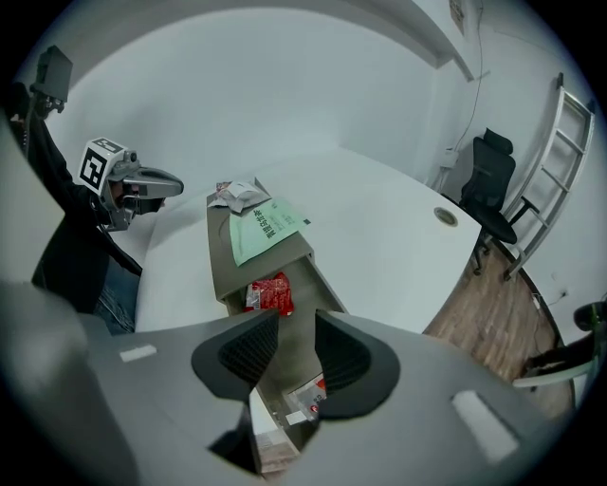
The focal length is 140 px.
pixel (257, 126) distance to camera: 39.5 cm
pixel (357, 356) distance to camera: 5.8 cm
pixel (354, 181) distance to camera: 37.1 cm
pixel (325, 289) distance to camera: 15.2 cm
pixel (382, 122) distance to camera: 58.0 cm
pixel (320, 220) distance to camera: 28.8 cm
